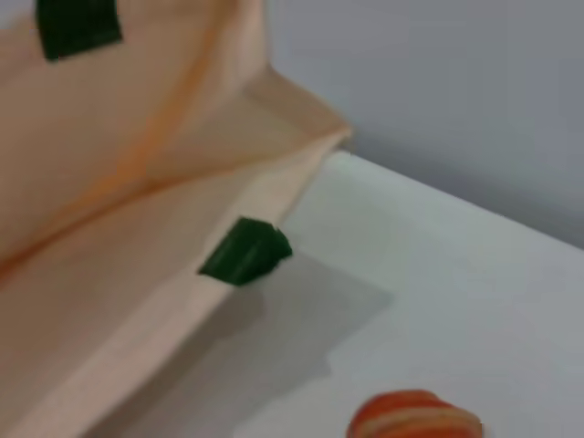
* **the spot at 282,374 / the spot at 496,195 distance (centimeters):** 24.3
* **distance camera to the spot at 380,234 (centimeters):** 45.6
* **depth reading for the spot at 351,165 (centimeters):** 52.1
* **front-most of the spot at 301,312, the spot at 496,195:** spot at 301,312
* **shallower of the spot at 506,149 and the spot at 282,374:** spot at 282,374
* **depth of the spot at 388,264 (centimeters):** 42.8
